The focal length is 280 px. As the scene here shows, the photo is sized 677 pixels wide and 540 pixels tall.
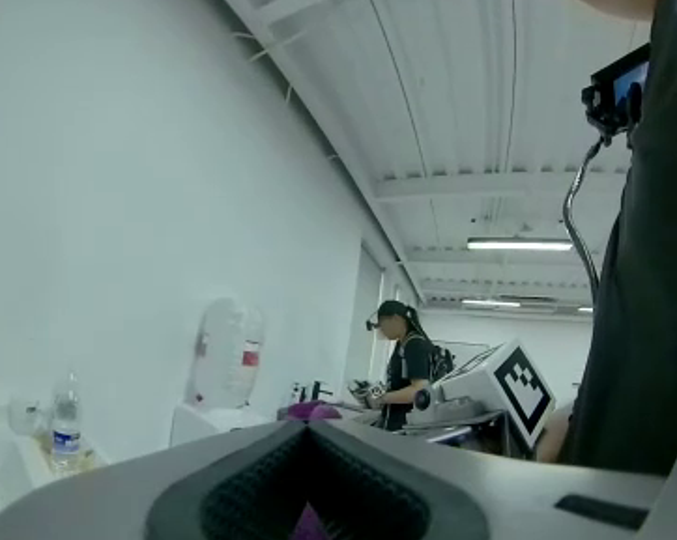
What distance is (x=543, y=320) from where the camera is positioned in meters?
4.387

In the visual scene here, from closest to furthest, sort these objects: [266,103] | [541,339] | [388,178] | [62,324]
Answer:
1. [62,324]
2. [266,103]
3. [388,178]
4. [541,339]

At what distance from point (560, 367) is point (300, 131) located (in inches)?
205.98

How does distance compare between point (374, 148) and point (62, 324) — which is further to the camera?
point (374, 148)

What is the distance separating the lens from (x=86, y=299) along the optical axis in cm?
70.4

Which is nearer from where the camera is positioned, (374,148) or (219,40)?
(219,40)

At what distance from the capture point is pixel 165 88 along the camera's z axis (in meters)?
0.947

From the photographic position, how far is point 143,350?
0.880m

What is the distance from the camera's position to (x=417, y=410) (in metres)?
0.225

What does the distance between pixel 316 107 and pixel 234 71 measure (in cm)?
63.8

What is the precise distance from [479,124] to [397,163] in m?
0.810

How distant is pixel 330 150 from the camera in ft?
7.672

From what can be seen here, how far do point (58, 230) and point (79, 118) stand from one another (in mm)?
392

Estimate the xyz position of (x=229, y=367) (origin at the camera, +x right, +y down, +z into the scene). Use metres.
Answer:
(-0.428, 0.386, 1.021)

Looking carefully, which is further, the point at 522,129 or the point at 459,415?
the point at 522,129

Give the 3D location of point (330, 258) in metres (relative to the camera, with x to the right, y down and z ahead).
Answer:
(-0.067, -0.093, 2.314)

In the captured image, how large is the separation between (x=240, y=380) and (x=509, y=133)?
2.490 meters

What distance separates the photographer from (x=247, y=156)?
56.16 inches

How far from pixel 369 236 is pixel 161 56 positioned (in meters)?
2.669

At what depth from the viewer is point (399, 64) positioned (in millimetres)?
1612

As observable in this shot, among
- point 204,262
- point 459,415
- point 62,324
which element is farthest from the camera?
point 204,262

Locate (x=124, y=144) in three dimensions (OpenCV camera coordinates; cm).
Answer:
(-76.1, -47.3, 81.3)

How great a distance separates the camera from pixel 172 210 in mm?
1020
